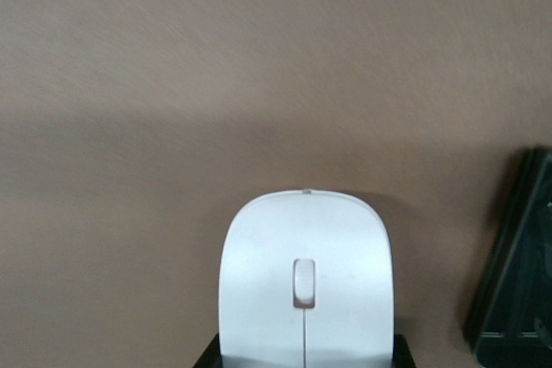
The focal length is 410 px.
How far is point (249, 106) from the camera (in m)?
0.146
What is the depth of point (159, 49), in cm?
14.3
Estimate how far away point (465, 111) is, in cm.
14.2
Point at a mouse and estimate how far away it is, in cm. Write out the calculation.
Pixel: (305, 282)
Opposite edges: (219, 326), (393, 326)
Size in the image = 393 - 219 = 174 px
Real size ~ 5.8 cm
Distance from the camera = focal length * real size / size in the image = 410 * 5.8 / 174 = 13.7 cm
